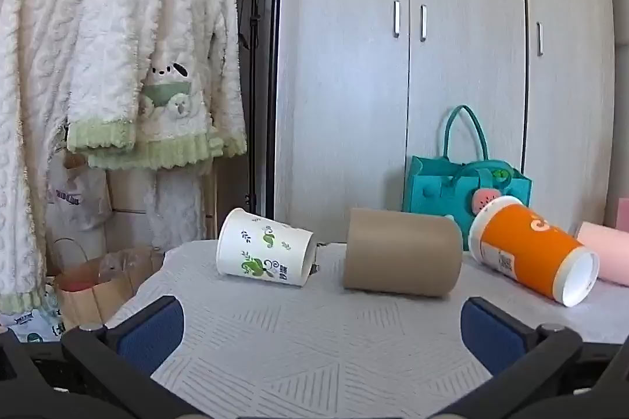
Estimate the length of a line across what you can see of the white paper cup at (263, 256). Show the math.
Physical size ≈ 5.7 cm
Opposite edges: (256, 278), (275, 221)
Size in pixels = √((275 − 256)² + (278 − 221)²) = 60 px
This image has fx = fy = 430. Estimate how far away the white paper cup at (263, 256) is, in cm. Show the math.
Depth = focal length × physical size ÷ size in pixels = 430 × 5.7 ÷ 60 = 40.9 cm
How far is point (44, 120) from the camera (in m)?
0.77
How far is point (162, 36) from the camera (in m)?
0.72
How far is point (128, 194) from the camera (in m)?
1.24
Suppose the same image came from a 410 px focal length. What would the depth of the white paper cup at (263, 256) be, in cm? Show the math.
Depth = focal length × physical size ÷ size in pixels = 410 × 5.7 ÷ 60 = 39.0 cm
